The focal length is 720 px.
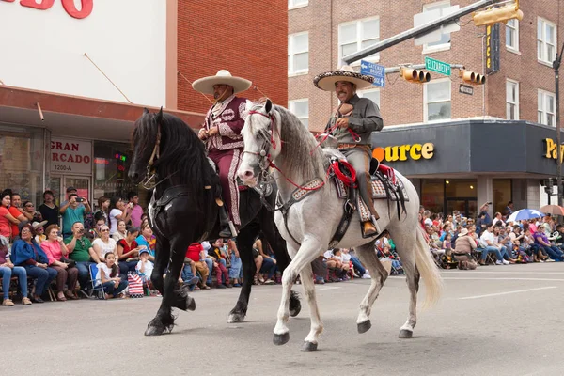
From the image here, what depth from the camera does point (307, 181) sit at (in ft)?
23.8

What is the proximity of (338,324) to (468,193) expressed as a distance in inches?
1079

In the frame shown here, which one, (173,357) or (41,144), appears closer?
(173,357)

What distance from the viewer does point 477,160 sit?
106ft

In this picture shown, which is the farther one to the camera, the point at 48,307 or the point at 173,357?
the point at 48,307

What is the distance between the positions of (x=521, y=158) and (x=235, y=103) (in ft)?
84.7

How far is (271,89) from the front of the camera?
23953 millimetres

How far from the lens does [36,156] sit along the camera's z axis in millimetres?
18453

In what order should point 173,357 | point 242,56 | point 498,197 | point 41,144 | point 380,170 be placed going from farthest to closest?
point 498,197, point 242,56, point 41,144, point 380,170, point 173,357

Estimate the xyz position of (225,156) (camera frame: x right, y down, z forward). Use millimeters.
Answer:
(-739, -409, 9359)

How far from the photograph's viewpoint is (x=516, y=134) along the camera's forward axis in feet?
107

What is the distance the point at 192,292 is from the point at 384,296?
412 cm

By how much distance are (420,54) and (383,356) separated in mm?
28916

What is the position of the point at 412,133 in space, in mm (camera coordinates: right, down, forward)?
(6147, -2552, 34031)

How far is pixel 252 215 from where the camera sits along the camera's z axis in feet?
31.0

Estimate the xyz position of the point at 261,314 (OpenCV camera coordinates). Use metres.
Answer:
(-0.29, 1.84, 10.52)

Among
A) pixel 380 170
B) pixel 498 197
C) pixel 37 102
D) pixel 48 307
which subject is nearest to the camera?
pixel 380 170

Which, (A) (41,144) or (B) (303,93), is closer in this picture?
(A) (41,144)

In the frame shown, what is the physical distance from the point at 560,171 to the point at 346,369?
28.8 meters

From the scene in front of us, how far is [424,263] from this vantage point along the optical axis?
8.80 meters

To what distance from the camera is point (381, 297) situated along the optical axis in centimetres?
1301

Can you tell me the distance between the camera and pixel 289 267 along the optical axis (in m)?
6.97

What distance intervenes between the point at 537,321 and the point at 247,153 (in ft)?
15.8
